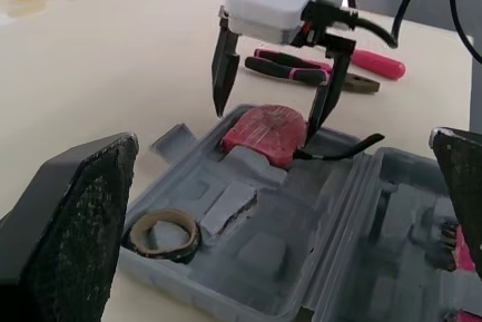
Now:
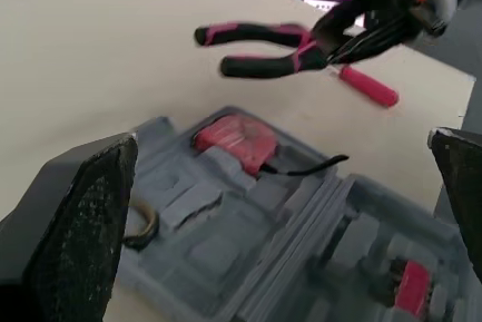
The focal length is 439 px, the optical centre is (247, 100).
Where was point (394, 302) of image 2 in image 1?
[455, 265]
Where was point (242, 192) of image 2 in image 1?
[275, 186]
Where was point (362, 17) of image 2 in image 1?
moved
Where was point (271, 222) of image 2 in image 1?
[310, 211]
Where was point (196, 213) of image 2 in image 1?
[235, 215]
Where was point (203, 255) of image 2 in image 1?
[252, 255]
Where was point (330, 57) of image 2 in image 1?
moved
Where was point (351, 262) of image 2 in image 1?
[401, 234]
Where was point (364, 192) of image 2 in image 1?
[395, 163]
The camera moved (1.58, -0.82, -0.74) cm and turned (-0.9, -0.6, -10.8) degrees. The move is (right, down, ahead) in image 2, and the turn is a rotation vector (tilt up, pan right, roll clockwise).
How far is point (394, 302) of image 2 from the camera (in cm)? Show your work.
Same point in image 1: (455, 265)
Lens distortion: small
With the camera's turn undone = (455, 265) rotated by (0.9, 0.6, 10.8) degrees = (425, 294)
Shift in x = 425 - 394 = 31 px
Pixels from centre = 425 - 247 = 178 px
Depth = (focal length * move right - pixels from centre * move ahead) / shift = (439 * 1.58 - 178 * (-0.74)) / 31 = (693.62 - (-131.72)) / 31 = 825.34 / 31 = 26.6 cm
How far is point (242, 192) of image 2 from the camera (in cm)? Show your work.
Same point in image 1: (275, 186)
Lens distortion: small
With the camera's turn undone = (275, 186) rotated by (0.9, 0.6, 10.8) degrees = (264, 183)
Shift in x = 264 - 242 = 22 px
Pixels from centre = 264 - 247 = 17 px
Depth = (focal length * move right - pixels from centre * move ahead) / shift = (439 * 1.58 - 17 * (-0.74)) / 22 = (693.62 - (-12.58)) / 22 = 706.2 / 22 = 32.1 cm
